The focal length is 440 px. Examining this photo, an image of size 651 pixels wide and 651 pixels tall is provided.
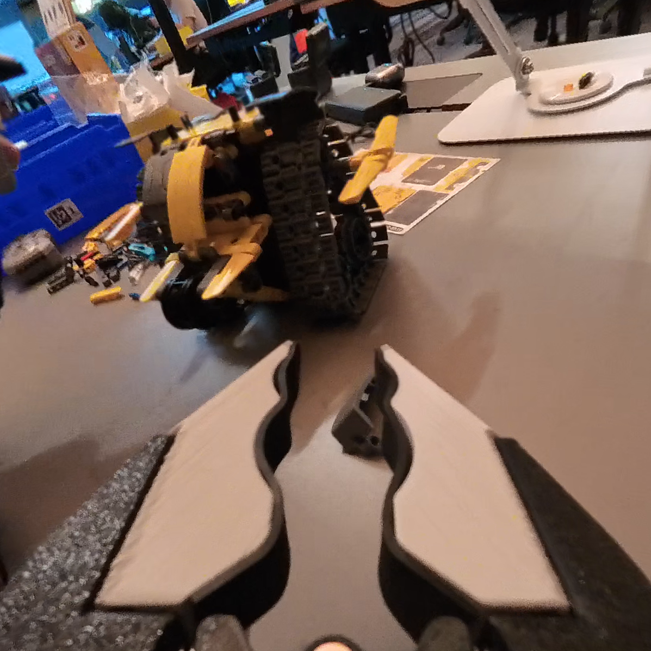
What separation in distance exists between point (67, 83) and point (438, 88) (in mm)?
782

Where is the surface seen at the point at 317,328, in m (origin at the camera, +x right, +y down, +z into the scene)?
(-0.004, 0.006, 0.307)

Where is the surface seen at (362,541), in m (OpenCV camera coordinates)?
(0.016, 0.094, 0.175)

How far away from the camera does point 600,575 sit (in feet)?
0.20

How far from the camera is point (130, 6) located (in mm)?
4941

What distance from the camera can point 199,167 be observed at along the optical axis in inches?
10.29

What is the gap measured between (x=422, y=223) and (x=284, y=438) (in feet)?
0.98

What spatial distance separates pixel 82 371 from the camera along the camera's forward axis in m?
0.37

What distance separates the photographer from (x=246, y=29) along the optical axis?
9.535ft

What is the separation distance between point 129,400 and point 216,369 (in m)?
0.07

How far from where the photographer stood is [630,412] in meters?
0.18

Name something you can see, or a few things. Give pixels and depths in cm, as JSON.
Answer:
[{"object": "grey desk", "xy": [640, 321], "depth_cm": 21.8}, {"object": "blue bin", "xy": [64, 168], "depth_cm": 65.6}, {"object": "yellow sticker sheet", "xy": [431, 181], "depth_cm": 42.5}, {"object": "yellow-and-black tracked brick vehicle", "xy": [271, 214], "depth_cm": 29.6}]

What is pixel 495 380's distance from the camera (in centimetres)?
22.0

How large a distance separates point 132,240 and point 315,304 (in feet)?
1.17

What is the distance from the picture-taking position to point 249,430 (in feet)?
0.31
